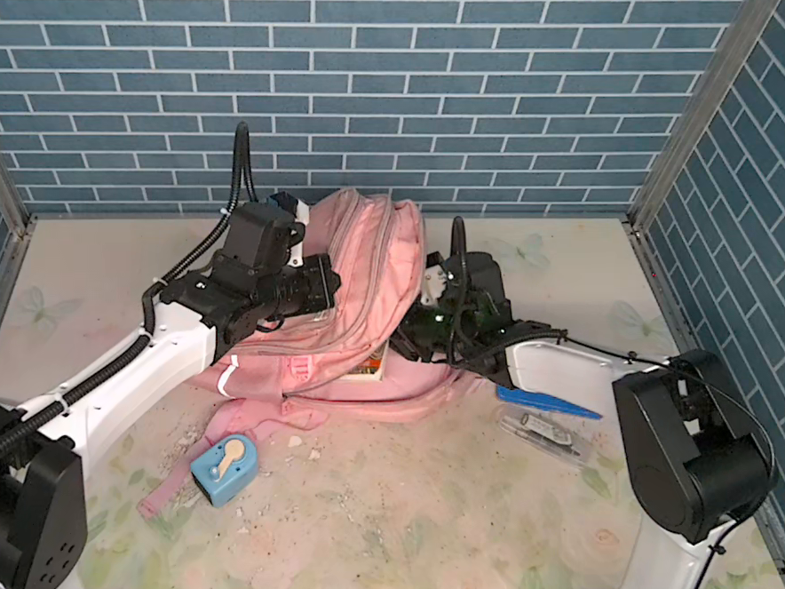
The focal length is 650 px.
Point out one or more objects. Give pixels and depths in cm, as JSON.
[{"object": "blue pencil sharpener with crank", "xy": [228, 465], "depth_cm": 84.7}]
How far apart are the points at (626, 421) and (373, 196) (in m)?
0.495
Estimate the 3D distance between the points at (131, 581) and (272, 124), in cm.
72.5
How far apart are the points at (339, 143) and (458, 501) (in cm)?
61.3
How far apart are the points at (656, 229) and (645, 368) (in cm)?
80.6
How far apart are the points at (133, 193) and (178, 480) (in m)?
0.568
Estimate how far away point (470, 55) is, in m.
1.013
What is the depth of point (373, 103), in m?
1.081
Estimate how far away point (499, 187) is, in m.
1.226
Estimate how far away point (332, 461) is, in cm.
92.9
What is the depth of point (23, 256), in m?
1.180
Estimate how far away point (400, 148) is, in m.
1.150
